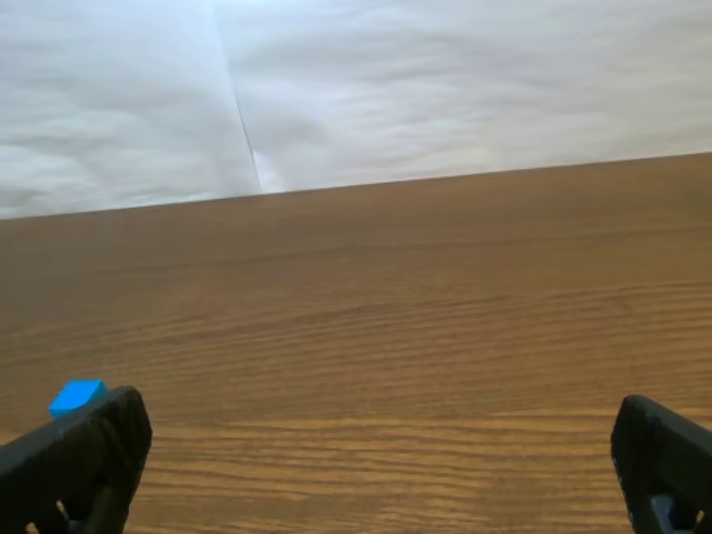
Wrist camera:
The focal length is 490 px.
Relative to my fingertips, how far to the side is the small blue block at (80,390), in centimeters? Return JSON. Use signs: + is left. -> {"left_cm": 21.2}
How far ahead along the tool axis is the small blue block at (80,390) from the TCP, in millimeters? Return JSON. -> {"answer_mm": 182}
